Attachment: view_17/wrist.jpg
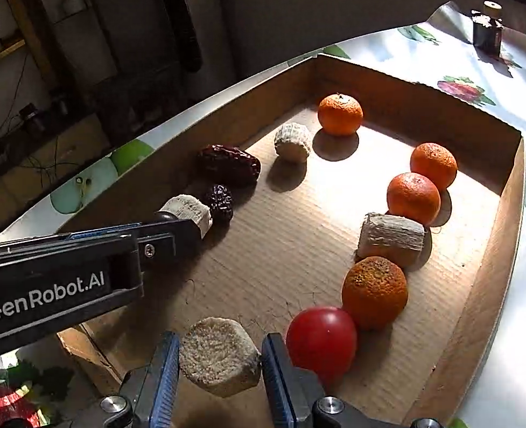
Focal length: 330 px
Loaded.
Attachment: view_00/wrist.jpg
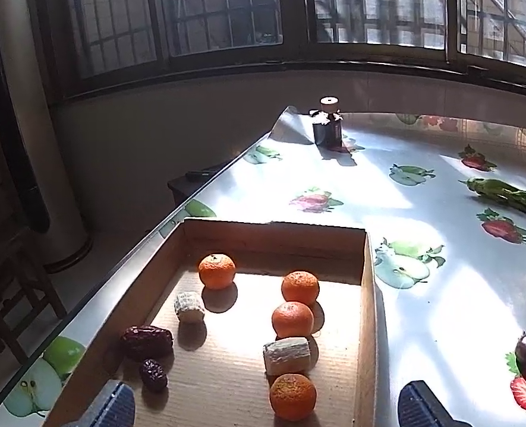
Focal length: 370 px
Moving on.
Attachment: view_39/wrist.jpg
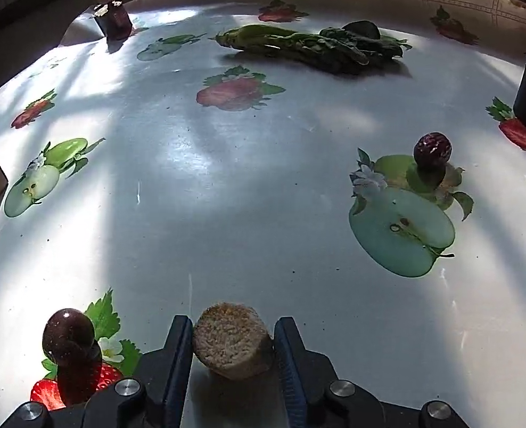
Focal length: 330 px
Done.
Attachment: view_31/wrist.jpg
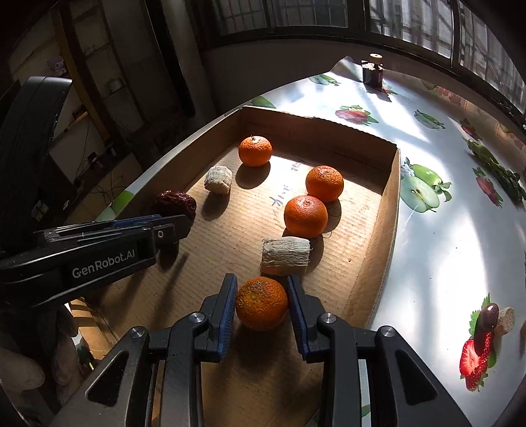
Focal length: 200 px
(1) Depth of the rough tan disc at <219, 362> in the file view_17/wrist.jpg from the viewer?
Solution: ~106 mm
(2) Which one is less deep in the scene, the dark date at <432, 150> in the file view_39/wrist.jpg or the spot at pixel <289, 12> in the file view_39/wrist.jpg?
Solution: the dark date at <432, 150> in the file view_39/wrist.jpg
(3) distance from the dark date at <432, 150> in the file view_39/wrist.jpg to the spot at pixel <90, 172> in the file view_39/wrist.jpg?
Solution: ~229 mm
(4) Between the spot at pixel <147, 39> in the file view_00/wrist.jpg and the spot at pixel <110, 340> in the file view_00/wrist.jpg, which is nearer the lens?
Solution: the spot at pixel <110, 340> in the file view_00/wrist.jpg
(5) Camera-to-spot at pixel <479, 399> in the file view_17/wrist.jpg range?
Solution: ~114 mm
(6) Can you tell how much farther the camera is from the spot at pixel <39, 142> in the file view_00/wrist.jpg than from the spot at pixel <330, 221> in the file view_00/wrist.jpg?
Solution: ~1137 mm
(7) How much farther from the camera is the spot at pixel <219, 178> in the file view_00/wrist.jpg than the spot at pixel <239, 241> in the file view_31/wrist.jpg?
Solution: 381 mm
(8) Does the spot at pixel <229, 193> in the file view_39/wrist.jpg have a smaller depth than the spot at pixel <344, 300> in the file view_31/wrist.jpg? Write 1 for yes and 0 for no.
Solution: 0
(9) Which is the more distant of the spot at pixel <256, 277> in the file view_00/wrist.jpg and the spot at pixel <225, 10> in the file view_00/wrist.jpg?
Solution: the spot at pixel <225, 10> in the file view_00/wrist.jpg
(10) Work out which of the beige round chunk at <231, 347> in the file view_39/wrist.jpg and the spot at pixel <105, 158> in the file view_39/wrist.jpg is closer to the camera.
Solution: the beige round chunk at <231, 347> in the file view_39/wrist.jpg
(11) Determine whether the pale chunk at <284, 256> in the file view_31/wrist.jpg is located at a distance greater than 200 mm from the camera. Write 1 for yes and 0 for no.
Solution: 0
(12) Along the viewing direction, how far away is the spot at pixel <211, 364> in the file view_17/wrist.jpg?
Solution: ~105 mm
